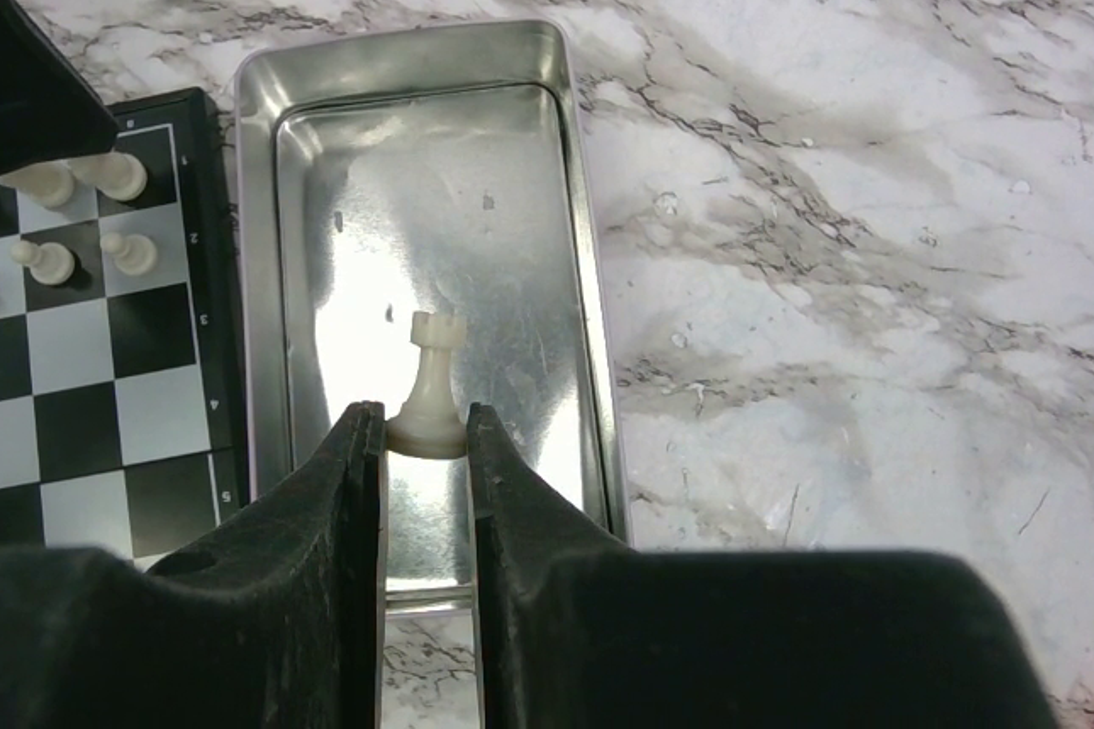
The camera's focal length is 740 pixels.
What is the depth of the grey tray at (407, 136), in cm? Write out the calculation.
Actual span ≈ 13.5 cm
Opposite edges: (245, 300), (595, 276)
Apparent span = √((595 - 245)² + (300 - 276)²) = 351 px
Distance from the camera = focal length × actual span / apparent span = 740 × 13.5 / 351 = 28.5 cm
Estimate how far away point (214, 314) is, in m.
0.27
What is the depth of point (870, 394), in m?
0.27
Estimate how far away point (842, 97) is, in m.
0.29
